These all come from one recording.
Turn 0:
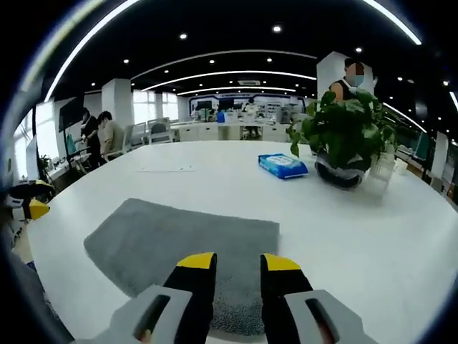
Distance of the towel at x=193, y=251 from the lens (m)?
Roughly 0.20 m.
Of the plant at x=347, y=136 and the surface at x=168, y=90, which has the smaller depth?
The plant at x=347, y=136.
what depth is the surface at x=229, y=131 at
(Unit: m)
It's about 3.31 m away.
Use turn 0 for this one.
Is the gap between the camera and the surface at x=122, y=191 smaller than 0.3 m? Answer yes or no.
No.
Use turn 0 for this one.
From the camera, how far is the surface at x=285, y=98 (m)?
I'd say 5.26 m.
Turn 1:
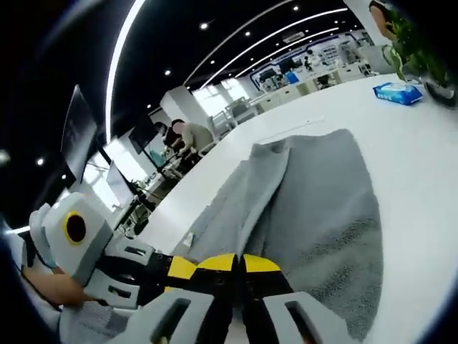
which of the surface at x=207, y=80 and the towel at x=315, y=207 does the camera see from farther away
The surface at x=207, y=80 is more distant.
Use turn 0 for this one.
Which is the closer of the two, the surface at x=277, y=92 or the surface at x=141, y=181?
That would be the surface at x=141, y=181.
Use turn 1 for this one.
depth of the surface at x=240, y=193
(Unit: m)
That's 0.32 m.
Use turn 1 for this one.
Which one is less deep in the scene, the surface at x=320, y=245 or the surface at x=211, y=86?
It looks like the surface at x=320, y=245 is nearer.
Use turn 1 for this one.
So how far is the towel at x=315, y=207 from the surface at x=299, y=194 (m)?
Estimated: 0.03 m.
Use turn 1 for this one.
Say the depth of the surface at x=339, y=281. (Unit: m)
0.09 m, roughly.
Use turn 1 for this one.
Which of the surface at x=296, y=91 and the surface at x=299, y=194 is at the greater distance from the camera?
I think the surface at x=296, y=91.
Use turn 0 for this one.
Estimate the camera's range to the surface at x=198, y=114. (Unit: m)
That's 5.14 m.
